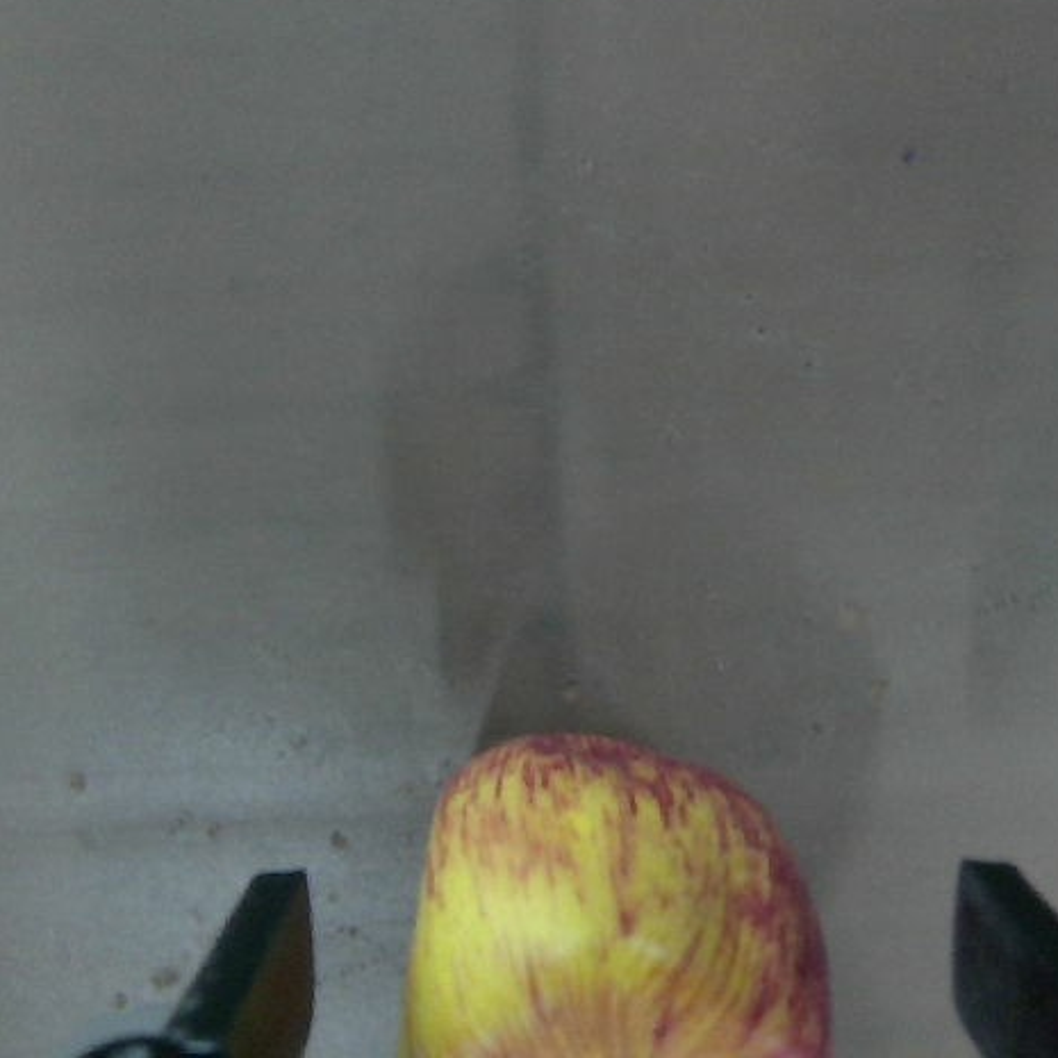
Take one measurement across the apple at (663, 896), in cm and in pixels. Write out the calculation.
Physical size ≈ 5.1 cm
Edge pixels: (419, 896), (808, 896)
Size in pixels = 808 - 419 = 389 px
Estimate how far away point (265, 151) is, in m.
0.169
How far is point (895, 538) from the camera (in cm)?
17.6
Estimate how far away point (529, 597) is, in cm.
17.7
